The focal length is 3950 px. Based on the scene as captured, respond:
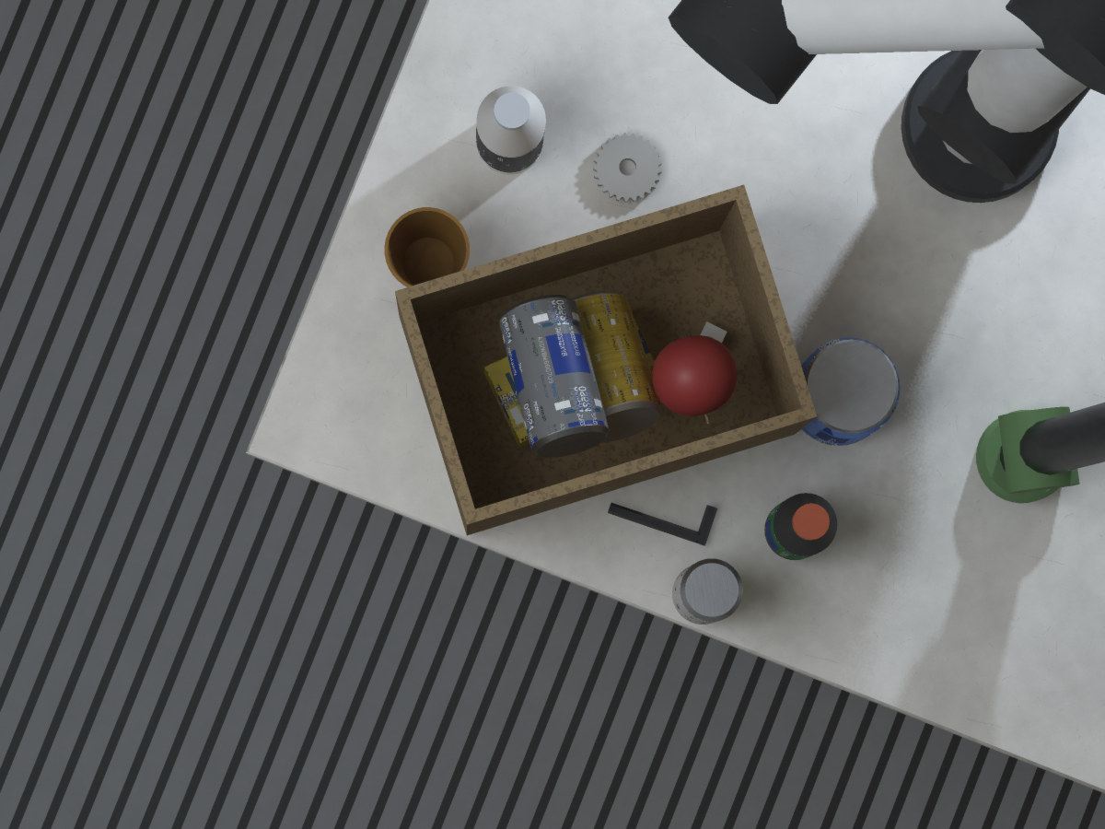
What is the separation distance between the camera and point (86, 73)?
13.589 ft

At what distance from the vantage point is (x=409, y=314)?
322.9cm

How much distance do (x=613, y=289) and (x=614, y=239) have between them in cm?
20.1

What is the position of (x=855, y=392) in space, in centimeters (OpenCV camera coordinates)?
(25.6, -1.8, 332.8)

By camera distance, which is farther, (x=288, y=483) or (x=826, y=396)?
(x=288, y=483)

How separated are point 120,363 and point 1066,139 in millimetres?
1128

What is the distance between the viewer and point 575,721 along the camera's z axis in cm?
410.5

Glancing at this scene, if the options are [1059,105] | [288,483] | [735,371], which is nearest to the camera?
[1059,105]

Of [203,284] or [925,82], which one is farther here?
[203,284]

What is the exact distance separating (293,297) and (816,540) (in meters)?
0.99

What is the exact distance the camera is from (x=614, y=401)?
327.7 centimetres

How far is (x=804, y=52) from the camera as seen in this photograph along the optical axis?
2.90 m

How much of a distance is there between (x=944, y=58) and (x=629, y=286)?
0.34 meters

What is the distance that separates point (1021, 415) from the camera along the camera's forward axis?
332.0 cm

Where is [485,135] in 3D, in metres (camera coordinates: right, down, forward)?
(-0.056, -0.235, 3.325)

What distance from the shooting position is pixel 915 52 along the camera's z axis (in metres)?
3.48

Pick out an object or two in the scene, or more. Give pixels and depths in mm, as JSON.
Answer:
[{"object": "hex key", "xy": [667, 525], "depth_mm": 3433}]

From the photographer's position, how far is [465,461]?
3.44m
